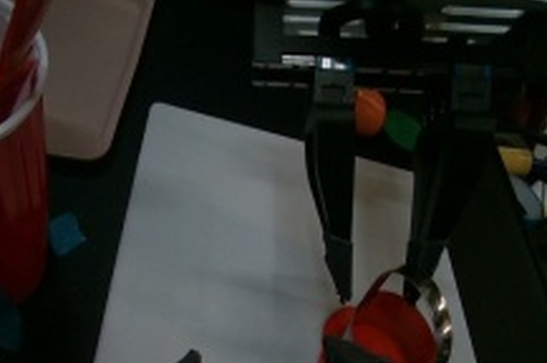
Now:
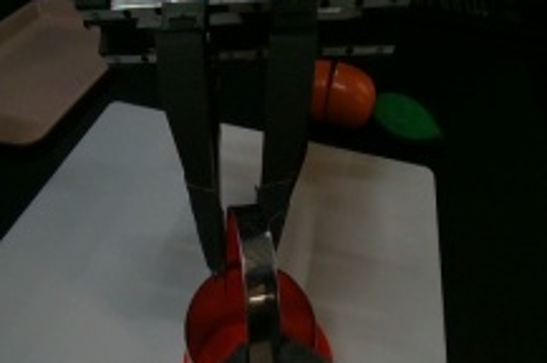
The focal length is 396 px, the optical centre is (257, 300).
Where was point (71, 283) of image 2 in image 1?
[200, 308]
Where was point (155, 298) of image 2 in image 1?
[274, 314]
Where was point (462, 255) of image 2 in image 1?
[461, 253]
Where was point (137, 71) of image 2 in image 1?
[158, 61]
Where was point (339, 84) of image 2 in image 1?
[362, 103]
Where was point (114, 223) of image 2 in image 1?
[211, 243]
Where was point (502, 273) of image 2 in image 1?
[486, 265]
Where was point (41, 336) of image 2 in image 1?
out of view
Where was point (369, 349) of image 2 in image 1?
hidden
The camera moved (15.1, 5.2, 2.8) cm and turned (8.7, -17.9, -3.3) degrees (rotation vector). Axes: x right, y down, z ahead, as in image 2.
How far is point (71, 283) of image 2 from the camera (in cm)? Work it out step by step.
In image 1: (200, 308)
Lens distortion: small
With the camera's turn undone = (200, 308) rotated by (-8.7, 17.9, 3.3) degrees = (323, 370)
Disparity in x = 323 − 71 = 252 px
Pixels from centre = 323 − 257 = 66 px
Depth = (focal length × move right − pixels from centre × move ahead) ÷ disparity = (396 × 15.1 − 66 × 2.8) ÷ 252 = (5979.6 − 184.8) ÷ 252 = 5794.8 ÷ 252 = 23.0 cm
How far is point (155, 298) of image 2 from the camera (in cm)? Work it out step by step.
In image 1: (274, 314)
Lens distortion: small
With the camera's turn undone = (274, 314) rotated by (-8.7, 17.9, 3.3) degrees = (403, 383)
Disparity in x = 403 − 155 = 248 px
Pixels from centre = 403 − 257 = 146 px
Depth = (focal length × move right − pixels from centre × move ahead) ÷ disparity = (396 × 15.1 − 146 × 2.8) ÷ 248 = (5979.6 − 408.8) ÷ 248 = 5570.8 ÷ 248 = 22.5 cm
